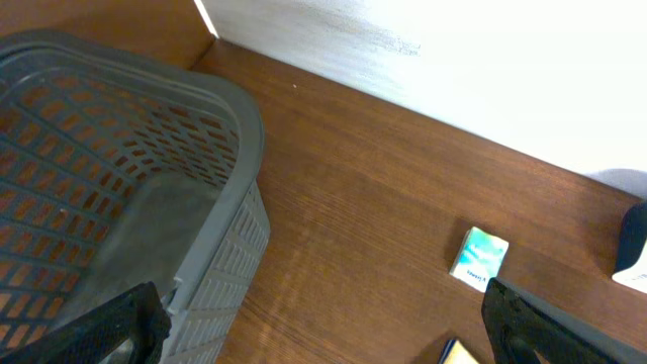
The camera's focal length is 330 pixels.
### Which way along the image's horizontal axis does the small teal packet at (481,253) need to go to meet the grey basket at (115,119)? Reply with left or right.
Left

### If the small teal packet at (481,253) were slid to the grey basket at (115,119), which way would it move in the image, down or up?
Up

